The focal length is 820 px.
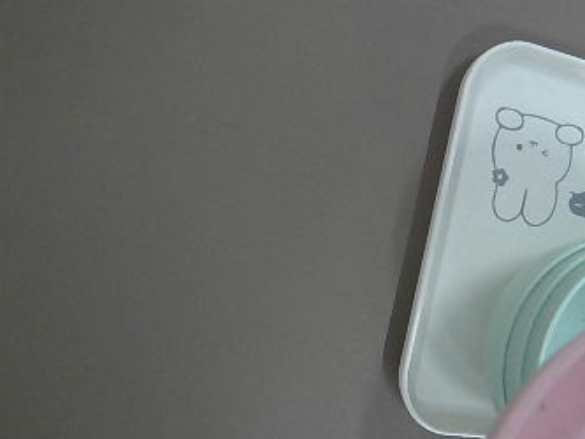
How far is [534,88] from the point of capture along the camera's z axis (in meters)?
0.449

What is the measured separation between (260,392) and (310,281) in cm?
6.2

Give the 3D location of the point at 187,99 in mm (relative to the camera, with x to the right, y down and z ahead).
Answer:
(-50, -58, 400)

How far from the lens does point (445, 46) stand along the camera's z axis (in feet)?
1.418

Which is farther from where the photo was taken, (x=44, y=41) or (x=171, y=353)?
(x=171, y=353)

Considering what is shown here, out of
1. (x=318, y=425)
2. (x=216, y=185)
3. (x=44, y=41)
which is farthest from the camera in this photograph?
(x=318, y=425)

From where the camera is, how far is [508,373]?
0.394 m

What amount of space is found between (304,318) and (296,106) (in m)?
0.110

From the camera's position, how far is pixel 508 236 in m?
0.456

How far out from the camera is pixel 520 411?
17.3 cm

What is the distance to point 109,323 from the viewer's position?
0.404m

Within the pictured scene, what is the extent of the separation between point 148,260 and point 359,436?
0.490ft

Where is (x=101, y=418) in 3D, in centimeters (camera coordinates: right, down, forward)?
(-9.0, 9.5, 40.8)

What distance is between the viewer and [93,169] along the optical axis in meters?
0.393

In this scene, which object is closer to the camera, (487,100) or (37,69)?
(37,69)

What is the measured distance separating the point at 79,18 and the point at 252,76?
8.3cm

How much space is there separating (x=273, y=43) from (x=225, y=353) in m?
0.158

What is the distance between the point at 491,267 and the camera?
17.92 inches

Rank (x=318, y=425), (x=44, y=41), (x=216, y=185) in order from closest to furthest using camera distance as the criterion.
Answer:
(x=44, y=41), (x=216, y=185), (x=318, y=425)

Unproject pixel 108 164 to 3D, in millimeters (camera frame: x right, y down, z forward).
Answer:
(-85, -26, 394)

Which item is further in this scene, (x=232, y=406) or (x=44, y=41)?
(x=232, y=406)

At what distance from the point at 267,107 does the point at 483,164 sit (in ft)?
0.414

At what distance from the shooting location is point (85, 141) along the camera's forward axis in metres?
0.390
